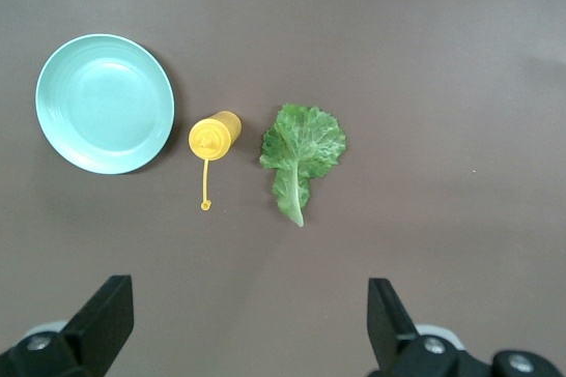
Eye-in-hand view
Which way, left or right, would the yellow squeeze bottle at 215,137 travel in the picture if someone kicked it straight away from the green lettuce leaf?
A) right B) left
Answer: B)
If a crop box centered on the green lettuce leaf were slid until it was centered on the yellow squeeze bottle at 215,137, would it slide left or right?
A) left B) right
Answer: A)
